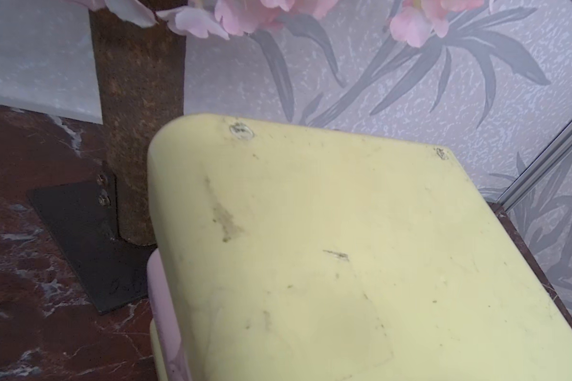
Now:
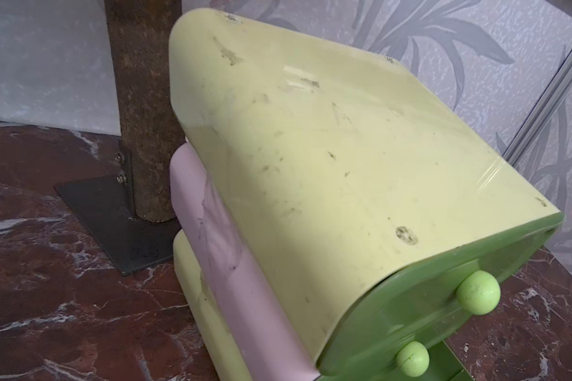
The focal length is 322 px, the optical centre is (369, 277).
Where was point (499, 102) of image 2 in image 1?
[527, 123]
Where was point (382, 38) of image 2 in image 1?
[413, 46]
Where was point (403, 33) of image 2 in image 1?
[438, 42]
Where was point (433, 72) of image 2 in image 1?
[463, 86]
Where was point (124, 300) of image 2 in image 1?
[98, 346]
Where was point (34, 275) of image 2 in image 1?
out of view
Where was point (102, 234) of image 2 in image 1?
[78, 259]
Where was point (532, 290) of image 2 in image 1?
hidden
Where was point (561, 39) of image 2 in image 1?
out of view
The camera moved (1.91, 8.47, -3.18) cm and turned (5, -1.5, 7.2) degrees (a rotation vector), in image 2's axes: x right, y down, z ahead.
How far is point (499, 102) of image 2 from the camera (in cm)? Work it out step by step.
Match in image 1: (527, 123)
Lens distortion: small, but non-square pixels can throw off triangulation
Depth by eye: about 73.2 cm
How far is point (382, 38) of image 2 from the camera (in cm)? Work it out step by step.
Match in image 1: (413, 46)
Lens distortion: small, but non-square pixels can throw off triangulation
Depth by eye: about 53.3 cm
